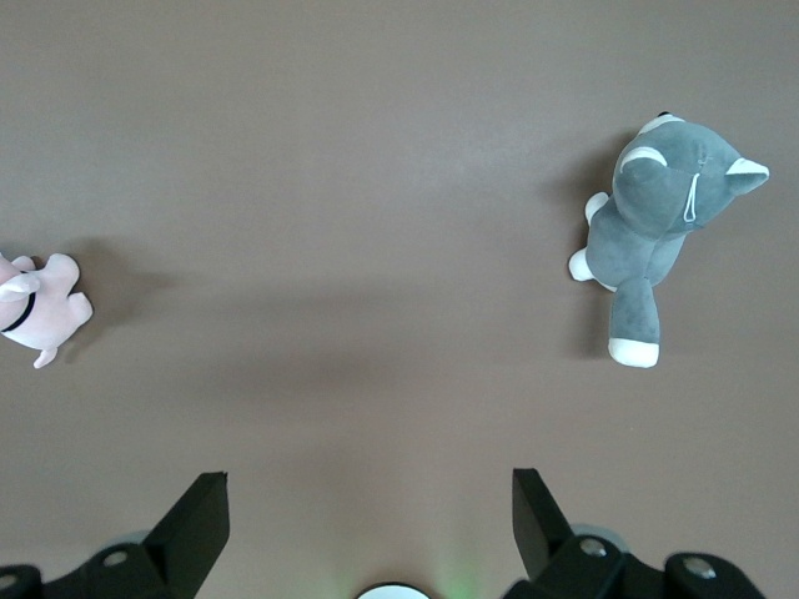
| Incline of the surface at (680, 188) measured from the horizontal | 16 deg |
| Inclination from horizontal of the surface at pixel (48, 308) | 78 deg |
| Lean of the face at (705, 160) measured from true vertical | 84 deg |
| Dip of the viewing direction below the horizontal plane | 80 deg |
